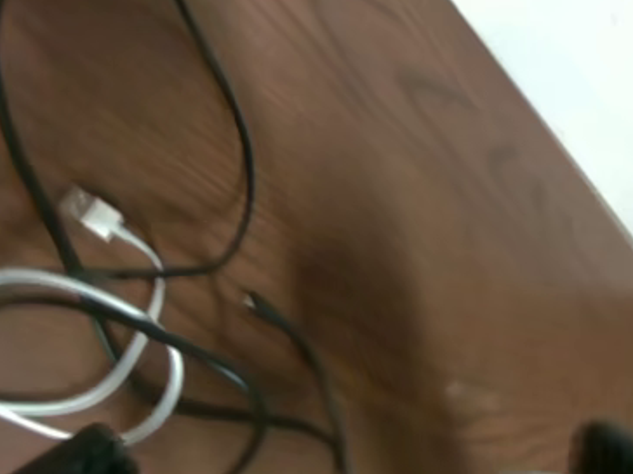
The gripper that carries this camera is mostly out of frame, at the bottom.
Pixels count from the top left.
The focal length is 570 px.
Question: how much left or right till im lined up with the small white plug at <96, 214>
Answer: Left: 121 mm

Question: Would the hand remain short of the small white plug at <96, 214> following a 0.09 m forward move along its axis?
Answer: Yes

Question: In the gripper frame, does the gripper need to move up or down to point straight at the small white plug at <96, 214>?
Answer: Down

